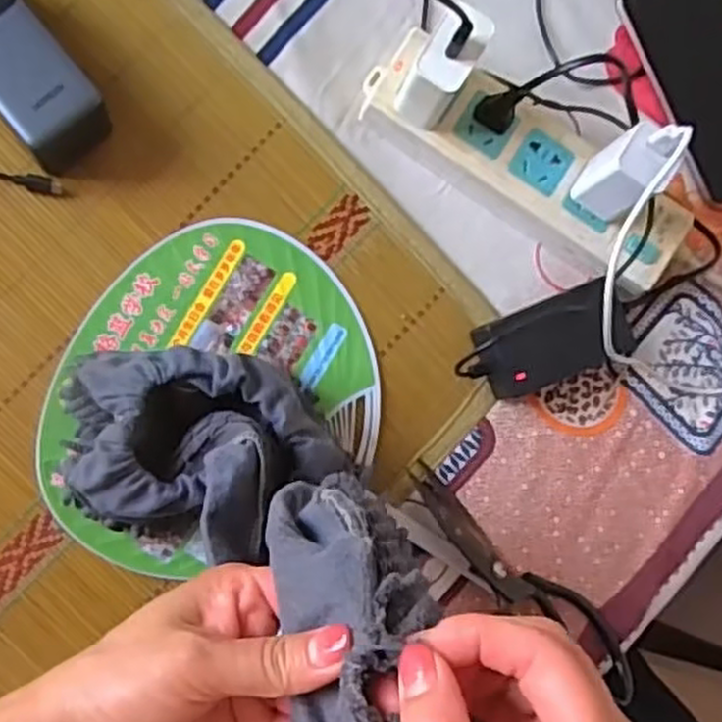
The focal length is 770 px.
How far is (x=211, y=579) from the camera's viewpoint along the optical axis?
0.275 m

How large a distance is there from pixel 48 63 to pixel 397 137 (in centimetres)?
22.2

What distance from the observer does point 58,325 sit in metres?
0.465

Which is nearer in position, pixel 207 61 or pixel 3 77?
pixel 3 77

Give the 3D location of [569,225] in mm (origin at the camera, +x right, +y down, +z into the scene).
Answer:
(128, -84, 510)

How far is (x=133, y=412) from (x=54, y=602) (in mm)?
144

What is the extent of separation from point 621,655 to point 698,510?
0.113 metres

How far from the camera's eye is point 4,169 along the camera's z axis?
46.8 centimetres

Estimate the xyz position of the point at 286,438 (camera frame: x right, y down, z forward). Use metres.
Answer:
(-0.043, 0.045, 0.432)

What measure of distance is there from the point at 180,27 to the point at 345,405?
0.865 ft

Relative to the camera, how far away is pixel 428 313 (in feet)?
1.694

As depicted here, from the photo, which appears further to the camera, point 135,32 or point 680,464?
point 680,464

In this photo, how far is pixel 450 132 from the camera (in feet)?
1.646

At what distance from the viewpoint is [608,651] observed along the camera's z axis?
1.711ft

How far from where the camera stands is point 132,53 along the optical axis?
490 mm

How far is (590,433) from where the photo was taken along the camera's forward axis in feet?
1.740

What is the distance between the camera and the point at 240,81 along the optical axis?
19.80 inches

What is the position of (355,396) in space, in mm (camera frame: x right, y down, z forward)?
(-5, 24, 502)

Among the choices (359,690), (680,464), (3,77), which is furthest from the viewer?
(680,464)

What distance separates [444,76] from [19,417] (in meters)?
0.319

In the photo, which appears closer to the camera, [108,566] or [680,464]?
[108,566]

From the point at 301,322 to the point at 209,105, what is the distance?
15.1cm

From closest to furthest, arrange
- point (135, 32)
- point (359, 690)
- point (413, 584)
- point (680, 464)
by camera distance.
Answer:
1. point (359, 690)
2. point (413, 584)
3. point (135, 32)
4. point (680, 464)
